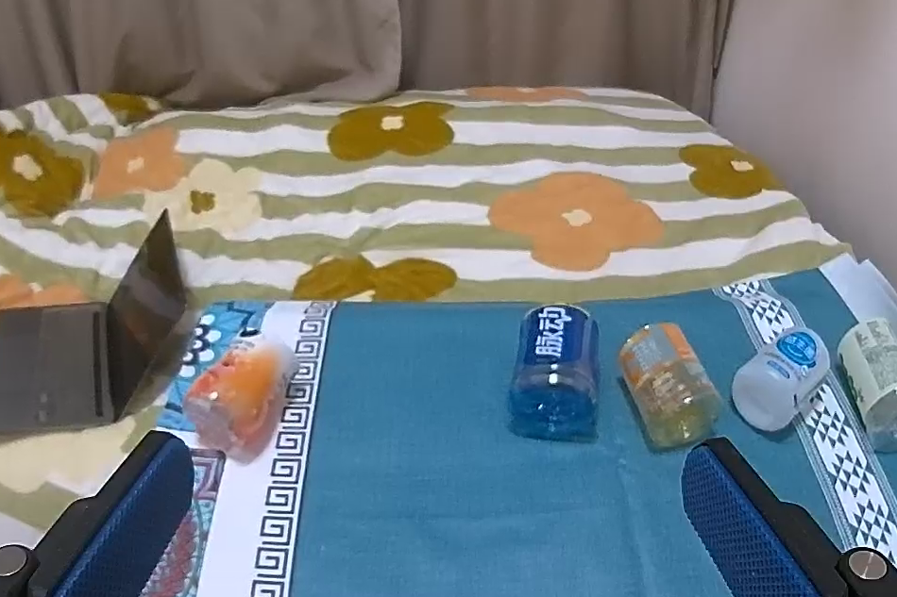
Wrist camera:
| width of the blue label at (551, 330) in scene | 1.8 in |
| far object the flowered striped quilt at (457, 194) vs the blue label at (551, 330) | the flowered striped quilt |
